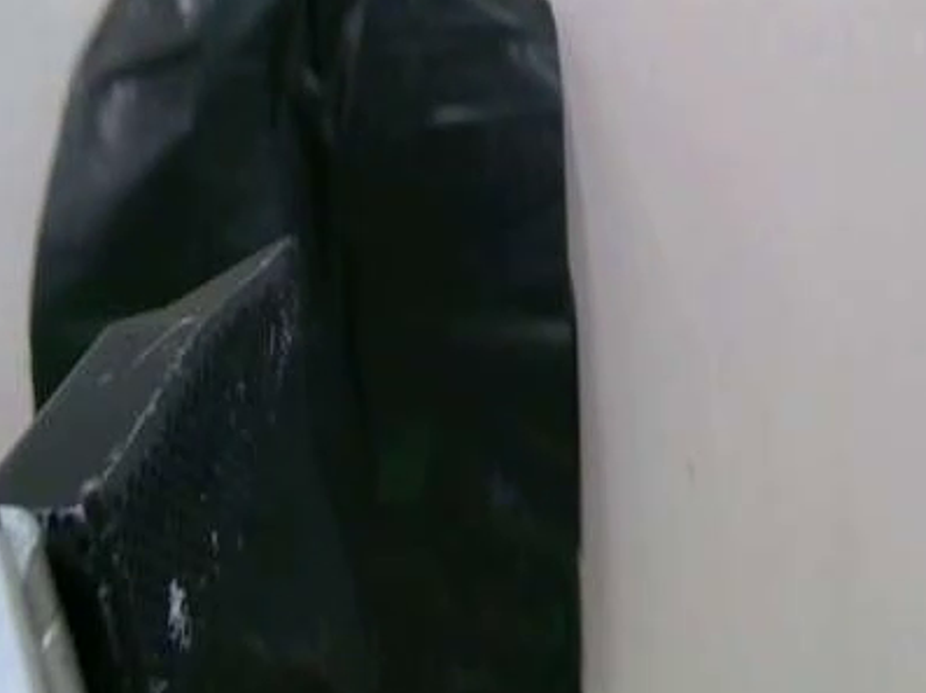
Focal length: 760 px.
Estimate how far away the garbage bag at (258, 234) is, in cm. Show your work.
Physical size ≈ 31.2 cm
Opposite edges: (41, 237), (566, 231)
Size in the image = √((566 - 41)² + (237 - 231)²) = 525 px
Distance = focal length · physical size / size in the image = 760 · 31.2 / 525 = 45.2 cm
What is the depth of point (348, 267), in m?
0.489
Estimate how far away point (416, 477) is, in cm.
48.4
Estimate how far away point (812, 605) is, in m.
0.496
